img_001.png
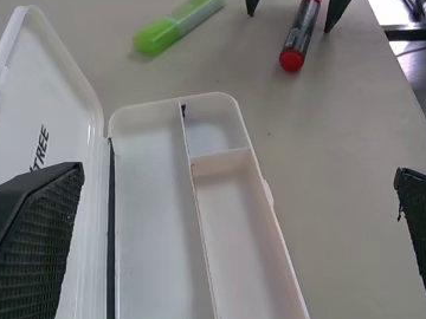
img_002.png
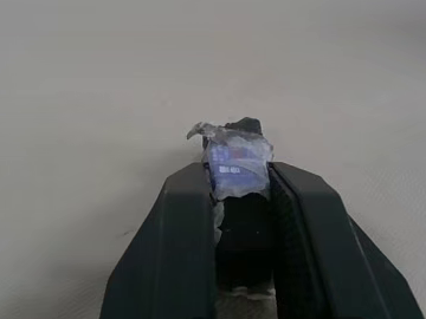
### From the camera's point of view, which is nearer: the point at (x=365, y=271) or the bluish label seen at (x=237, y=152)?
The point at (x=365, y=271)

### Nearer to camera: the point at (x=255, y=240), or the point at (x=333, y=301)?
The point at (x=333, y=301)

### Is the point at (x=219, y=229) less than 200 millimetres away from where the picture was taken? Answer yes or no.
Yes

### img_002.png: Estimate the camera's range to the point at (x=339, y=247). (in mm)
67 millimetres

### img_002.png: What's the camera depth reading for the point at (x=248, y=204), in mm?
88 millimetres

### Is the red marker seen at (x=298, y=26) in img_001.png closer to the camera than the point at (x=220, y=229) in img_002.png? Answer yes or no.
No

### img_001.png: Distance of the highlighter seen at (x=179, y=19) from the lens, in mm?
383 millimetres

